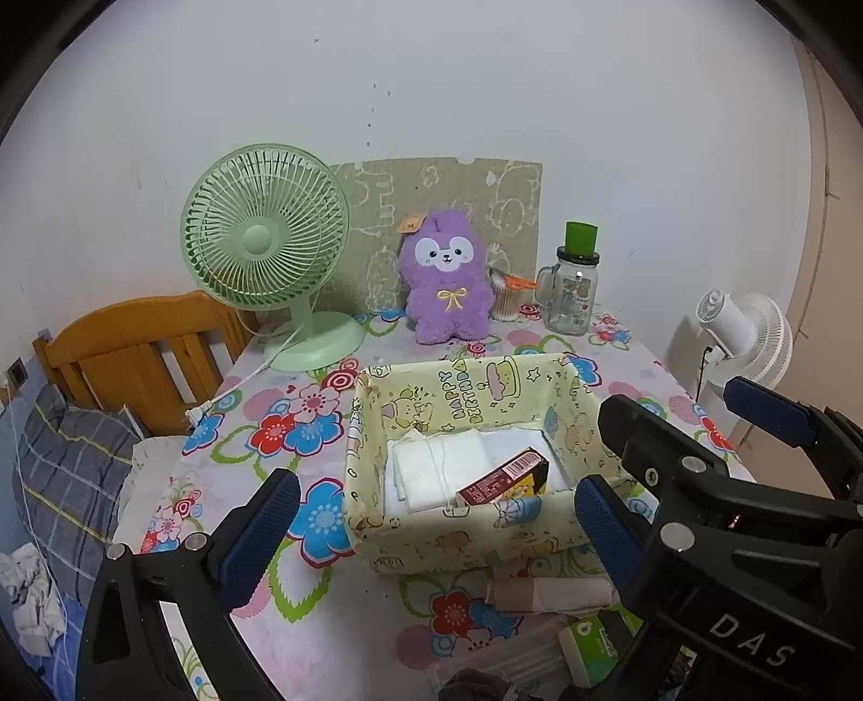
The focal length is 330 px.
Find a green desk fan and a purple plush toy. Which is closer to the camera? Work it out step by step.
Green desk fan: at (264, 243), depth ≈ 31.5 cm
Purple plush toy: at (447, 281), depth ≈ 48.3 cm
Depths: 31.5 < 48.3
Closer: green desk fan
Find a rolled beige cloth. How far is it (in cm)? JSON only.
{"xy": [544, 590], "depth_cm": 20.0}
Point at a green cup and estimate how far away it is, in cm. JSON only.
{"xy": [581, 239], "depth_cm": 44.9}
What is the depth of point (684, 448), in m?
0.07
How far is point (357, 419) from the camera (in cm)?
24.0
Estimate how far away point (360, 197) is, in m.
0.50
